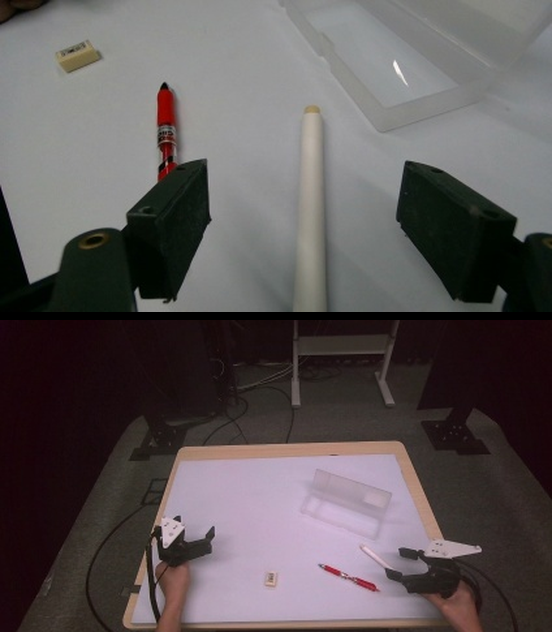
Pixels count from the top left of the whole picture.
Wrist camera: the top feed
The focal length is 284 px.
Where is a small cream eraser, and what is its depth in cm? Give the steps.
Pixel: (77, 54)
Endpoints: (74, 46), (82, 66)
Size in the image = √((82 − 74)² + (66 − 46)²) = 22 px
Actual size ≈ 2.1 cm
Distance from the camera = focal length × actual size ÷ size in the image = 284 × 2.1 ÷ 22 = 27.1 cm
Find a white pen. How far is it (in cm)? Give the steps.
Pixel: (312, 208)
Endpoints: (298, 208), (325, 208)
Size in the image = 325 − 298 = 27 px
Actual size ≈ 1.3 cm
Distance from the camera = focal length × actual size ÷ size in the image = 284 × 1.3 ÷ 27 = 13.7 cm
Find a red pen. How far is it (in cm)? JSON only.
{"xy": [165, 133], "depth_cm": 18.0}
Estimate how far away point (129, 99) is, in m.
0.226
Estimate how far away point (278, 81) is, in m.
0.214
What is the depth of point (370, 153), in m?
0.162
